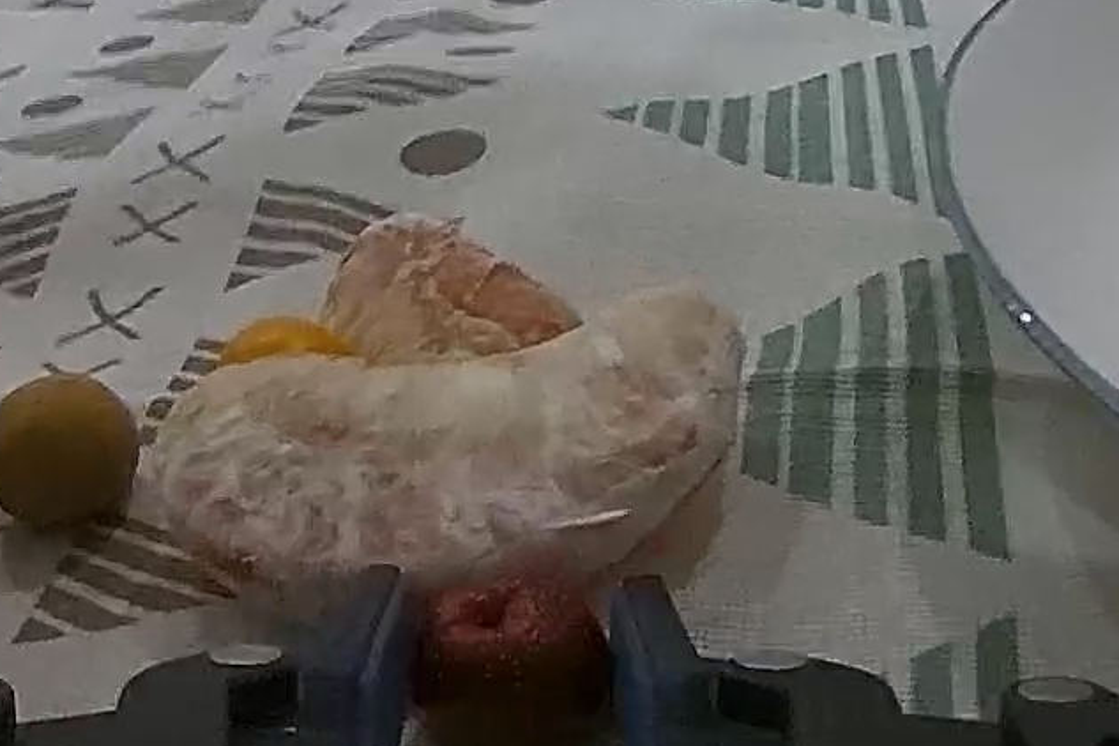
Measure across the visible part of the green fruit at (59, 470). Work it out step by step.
Physical size ≈ 2.5 cm
Opposite edges: (59, 373), (59, 525)
Apparent size = 525 − 373 = 152 px
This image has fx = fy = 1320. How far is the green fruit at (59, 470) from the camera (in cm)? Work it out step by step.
Distance = focal length × physical size / apparent size = 1320 × 2.5 / 152 = 21.7 cm
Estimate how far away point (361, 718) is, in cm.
9.6
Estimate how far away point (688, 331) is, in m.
0.191
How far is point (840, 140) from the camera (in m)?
0.265
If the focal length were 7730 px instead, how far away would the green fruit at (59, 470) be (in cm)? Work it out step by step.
Distance = focal length × physical size / apparent size = 7730 × 2.5 / 152 = 127.1 cm
